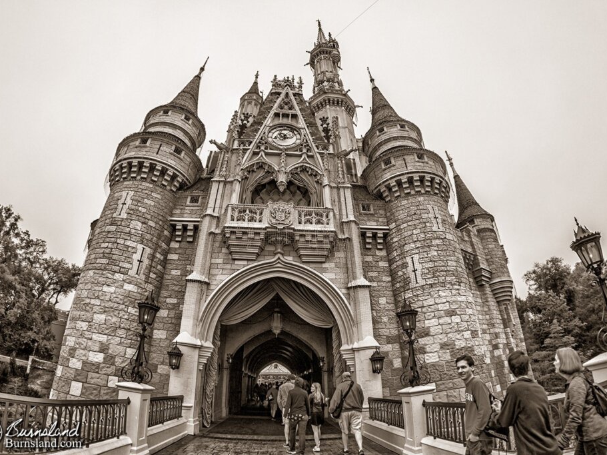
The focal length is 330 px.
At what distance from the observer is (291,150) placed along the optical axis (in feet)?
52.3

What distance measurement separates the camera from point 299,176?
50.3 feet

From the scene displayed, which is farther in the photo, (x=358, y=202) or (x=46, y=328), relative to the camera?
(x=46, y=328)

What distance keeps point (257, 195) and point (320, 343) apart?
7.55 meters

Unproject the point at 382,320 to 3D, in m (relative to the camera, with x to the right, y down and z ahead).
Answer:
(3.07, 3.61, 12.74)

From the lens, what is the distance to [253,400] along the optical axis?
2779 centimetres

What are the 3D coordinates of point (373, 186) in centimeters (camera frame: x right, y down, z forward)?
(347, -202, 1620)

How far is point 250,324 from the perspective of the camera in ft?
48.2

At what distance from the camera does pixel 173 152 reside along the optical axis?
15359 mm

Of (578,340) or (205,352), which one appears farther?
(578,340)

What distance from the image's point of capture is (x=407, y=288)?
12995 millimetres

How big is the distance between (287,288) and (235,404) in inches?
314

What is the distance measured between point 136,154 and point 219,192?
4.28 metres

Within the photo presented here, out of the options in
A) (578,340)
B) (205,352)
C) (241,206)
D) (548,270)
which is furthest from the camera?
(548,270)

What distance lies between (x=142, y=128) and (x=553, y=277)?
119 ft

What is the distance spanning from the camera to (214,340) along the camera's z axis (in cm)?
1195

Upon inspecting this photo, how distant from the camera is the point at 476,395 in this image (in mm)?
3929

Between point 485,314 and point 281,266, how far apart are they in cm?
1055

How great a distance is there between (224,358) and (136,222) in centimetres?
680

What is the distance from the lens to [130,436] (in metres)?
6.44

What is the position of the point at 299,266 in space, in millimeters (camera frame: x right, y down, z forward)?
(-151, 1463, 12416)

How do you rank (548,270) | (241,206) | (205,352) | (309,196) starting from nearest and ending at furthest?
1. (205,352)
2. (241,206)
3. (309,196)
4. (548,270)
